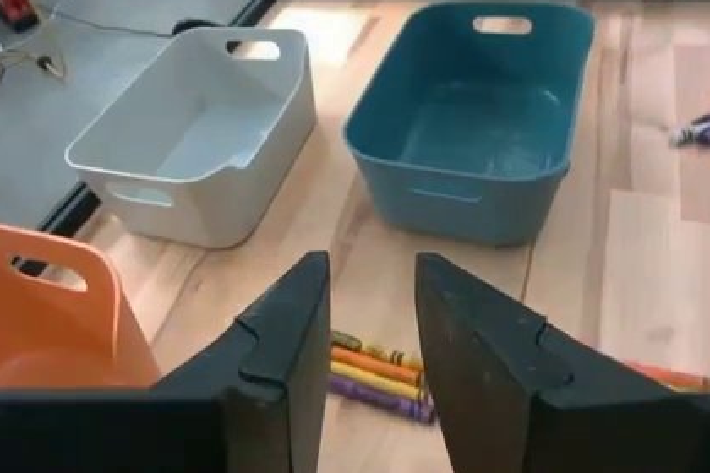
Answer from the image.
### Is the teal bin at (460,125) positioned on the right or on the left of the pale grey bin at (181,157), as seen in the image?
right

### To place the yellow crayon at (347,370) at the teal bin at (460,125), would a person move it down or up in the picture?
up

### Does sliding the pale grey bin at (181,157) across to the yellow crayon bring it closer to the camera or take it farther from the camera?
closer

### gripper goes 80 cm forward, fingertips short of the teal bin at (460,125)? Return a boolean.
False

